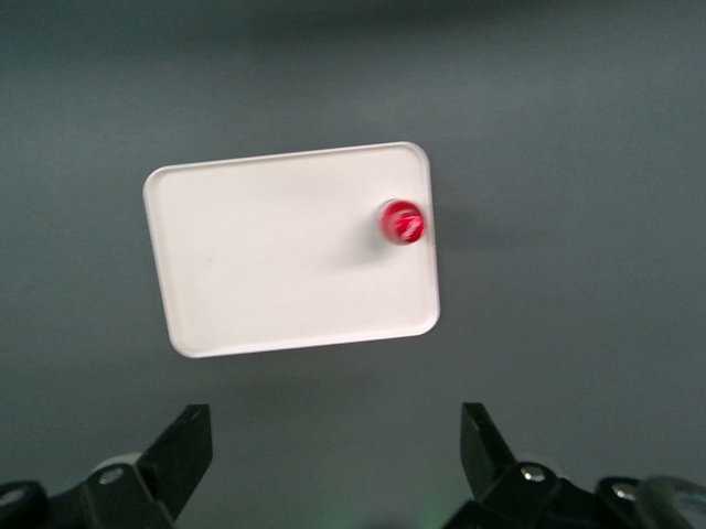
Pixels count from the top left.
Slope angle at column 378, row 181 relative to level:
0°
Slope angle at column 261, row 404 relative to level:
0°
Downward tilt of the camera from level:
81°
